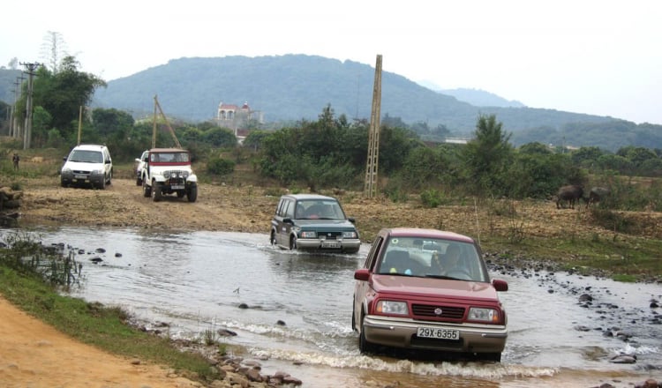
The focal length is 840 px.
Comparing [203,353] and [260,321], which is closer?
[203,353]

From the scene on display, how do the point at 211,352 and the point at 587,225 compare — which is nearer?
the point at 211,352

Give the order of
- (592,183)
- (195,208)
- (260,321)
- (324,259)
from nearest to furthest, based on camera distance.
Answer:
(260,321) → (324,259) → (195,208) → (592,183)

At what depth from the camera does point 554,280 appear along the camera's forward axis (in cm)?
1819

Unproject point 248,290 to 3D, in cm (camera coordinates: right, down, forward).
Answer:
(-150, 176, 1537)

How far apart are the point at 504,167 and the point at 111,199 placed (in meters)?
23.5

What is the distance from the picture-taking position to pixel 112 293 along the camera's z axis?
14.0 m

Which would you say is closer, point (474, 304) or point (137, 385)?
point (137, 385)

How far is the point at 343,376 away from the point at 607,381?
10.2 feet

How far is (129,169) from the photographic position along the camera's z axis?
190 feet

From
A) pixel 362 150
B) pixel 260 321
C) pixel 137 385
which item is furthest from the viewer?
pixel 362 150

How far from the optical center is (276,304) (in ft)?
45.9

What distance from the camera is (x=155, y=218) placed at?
2794 centimetres

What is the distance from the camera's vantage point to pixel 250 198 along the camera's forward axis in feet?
124

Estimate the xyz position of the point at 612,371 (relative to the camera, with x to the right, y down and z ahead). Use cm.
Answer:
(343, 217, 1030)

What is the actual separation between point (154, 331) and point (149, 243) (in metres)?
10.9

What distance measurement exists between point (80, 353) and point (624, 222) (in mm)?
22337

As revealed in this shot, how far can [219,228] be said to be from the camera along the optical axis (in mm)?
26469

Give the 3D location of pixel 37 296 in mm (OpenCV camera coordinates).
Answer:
(-3765, 1319, 10828)

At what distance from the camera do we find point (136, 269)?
17.1m

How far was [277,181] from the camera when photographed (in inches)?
2137

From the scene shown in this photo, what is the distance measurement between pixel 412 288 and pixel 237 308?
471 centimetres

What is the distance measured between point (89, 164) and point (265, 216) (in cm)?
1116
